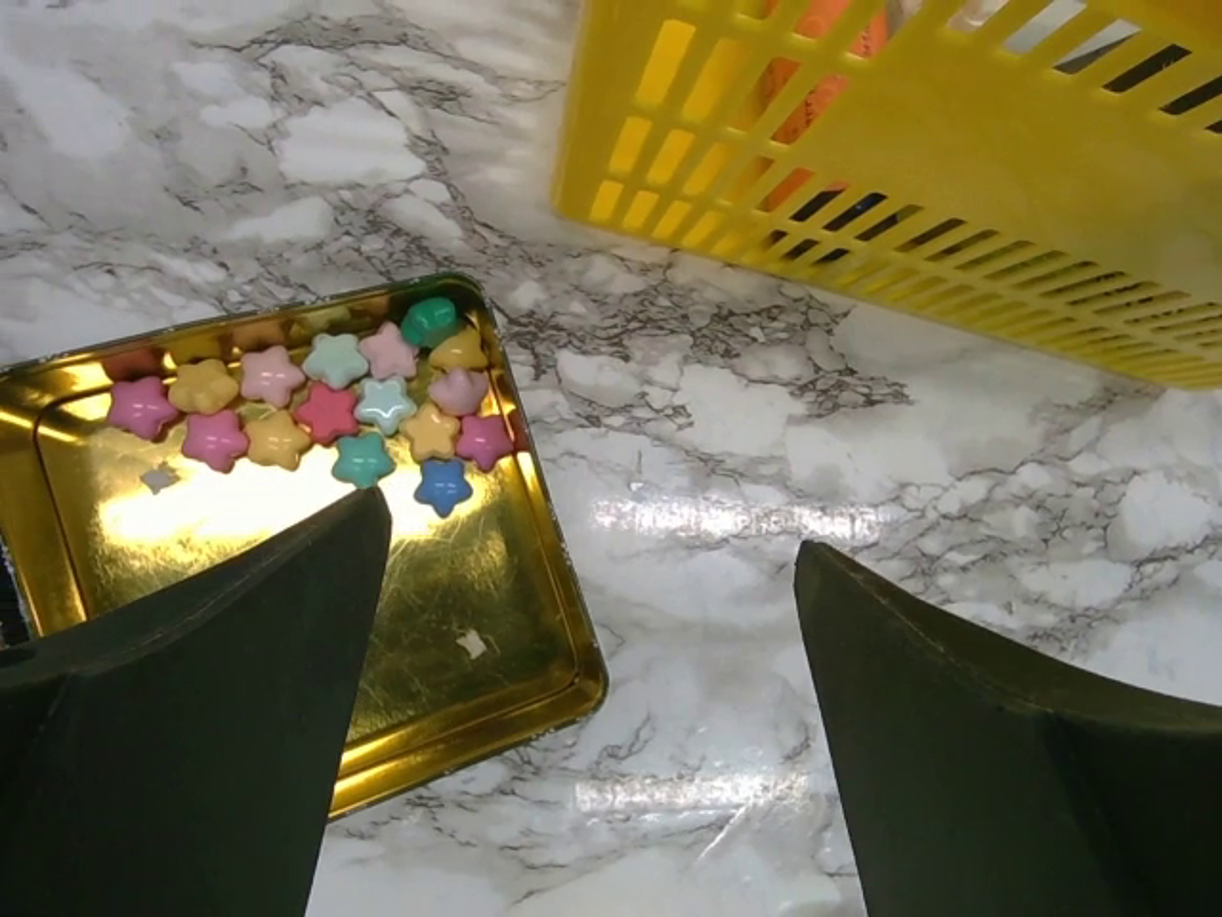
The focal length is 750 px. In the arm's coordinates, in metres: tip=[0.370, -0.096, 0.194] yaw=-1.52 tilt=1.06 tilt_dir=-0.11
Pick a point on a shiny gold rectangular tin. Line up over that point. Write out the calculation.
Shiny gold rectangular tin: at (96, 543)
Going straight down, the gripper lands at: (487, 575)
Gap right in the image ≈ -0.146 m
Gap up in the image ≈ 0.010 m
Image right, in the arm's axes = (cos(yaw), sin(yaw)) = (cos(-1.52), sin(-1.52)) = (0.051, -0.999)
Image up, in the arm's axes = (-sin(yaw), cos(yaw)) = (0.999, 0.051)
Move = gap right × image right + gap up × image up = -0.146 × (0.051, -0.999) + 0.010 × (0.999, 0.051) = (0.003, 0.146) m
Target = tip + move = (0.370, -0.096) + (0.003, 0.146) = (0.373, 0.050) m
Distance to move = √(0.003² + 0.146²) = 0.146 m
Lined up already (within 0.02 m)? 0.146 ≥ 0.02, so no
